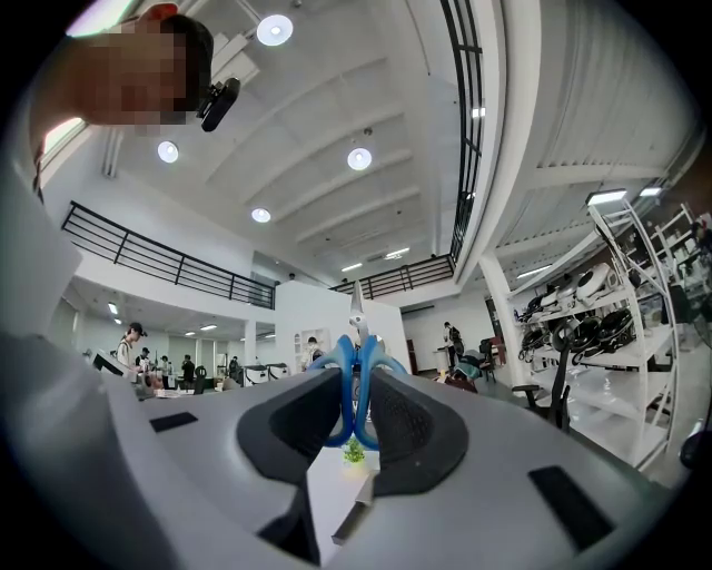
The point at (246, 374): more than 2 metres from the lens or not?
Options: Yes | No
Yes
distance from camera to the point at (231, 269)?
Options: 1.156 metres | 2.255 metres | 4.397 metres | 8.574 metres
4.397 metres
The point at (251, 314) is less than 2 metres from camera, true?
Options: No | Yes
No
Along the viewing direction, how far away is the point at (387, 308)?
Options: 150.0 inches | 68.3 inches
150.0 inches
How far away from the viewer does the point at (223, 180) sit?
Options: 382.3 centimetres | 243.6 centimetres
382.3 centimetres
